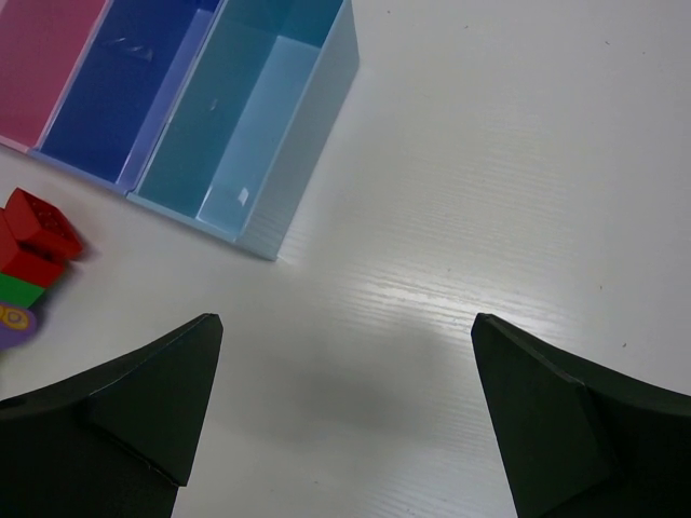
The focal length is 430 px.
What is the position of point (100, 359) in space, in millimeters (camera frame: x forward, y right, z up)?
(311, -187, -71)

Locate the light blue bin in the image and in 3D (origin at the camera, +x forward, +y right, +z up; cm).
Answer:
(283, 108), at (31.9, -5.3, 11.7)

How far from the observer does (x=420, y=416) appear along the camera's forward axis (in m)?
0.280

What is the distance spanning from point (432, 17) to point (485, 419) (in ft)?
0.957

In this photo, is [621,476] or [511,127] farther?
[511,127]

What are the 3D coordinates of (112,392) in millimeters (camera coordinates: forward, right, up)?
(83, -47, -25)

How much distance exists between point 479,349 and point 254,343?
0.194 metres

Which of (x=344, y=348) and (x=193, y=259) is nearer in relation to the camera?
(x=344, y=348)

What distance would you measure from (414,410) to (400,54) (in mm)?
257

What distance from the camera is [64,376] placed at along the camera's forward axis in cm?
31.3

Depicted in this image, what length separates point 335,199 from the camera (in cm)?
30.7

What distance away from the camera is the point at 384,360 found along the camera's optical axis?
0.943ft

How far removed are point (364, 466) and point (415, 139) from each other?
9.00 inches

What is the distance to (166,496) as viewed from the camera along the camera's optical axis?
10.7cm

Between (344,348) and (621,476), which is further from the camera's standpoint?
(344,348)

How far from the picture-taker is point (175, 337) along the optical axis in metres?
0.119

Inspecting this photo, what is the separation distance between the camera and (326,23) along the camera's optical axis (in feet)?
0.960

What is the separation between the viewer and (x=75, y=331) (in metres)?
0.317
